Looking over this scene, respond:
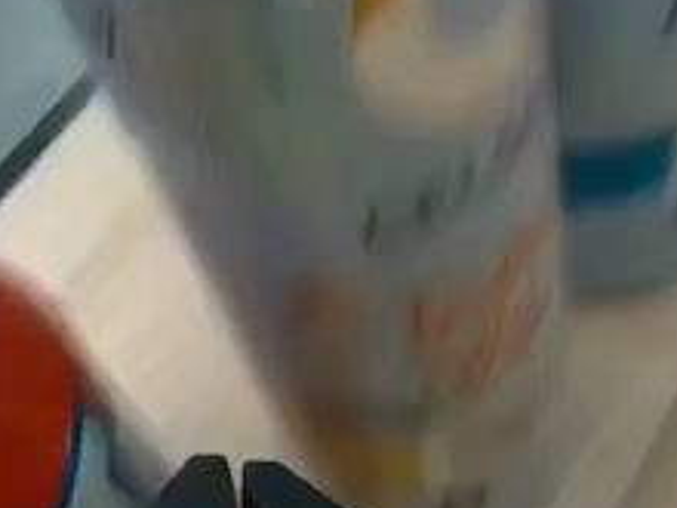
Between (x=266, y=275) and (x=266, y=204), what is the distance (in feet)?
0.049

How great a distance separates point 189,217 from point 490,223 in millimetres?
37

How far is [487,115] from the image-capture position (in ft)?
0.372

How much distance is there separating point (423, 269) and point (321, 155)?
0.024 metres

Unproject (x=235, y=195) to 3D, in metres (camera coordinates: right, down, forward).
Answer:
(-0.013, -0.007, 0.119)

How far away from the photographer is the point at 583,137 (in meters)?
0.188

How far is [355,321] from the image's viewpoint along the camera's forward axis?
0.134 meters

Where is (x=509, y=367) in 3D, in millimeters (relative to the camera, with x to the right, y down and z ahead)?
(24, 17, 150)

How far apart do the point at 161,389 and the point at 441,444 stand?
10.3cm

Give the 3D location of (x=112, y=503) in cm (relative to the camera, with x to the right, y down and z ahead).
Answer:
(-2.5, 2.8, 10.7)

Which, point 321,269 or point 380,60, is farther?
point 321,269

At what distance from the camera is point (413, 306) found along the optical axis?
0.432 feet

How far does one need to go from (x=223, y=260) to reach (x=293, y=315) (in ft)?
0.041

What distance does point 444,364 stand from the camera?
14.3 cm

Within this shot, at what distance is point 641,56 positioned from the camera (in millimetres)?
174

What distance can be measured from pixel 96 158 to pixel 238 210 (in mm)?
196

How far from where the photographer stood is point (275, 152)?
0.111 metres

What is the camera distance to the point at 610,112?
18.3cm

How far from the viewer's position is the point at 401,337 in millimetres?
137
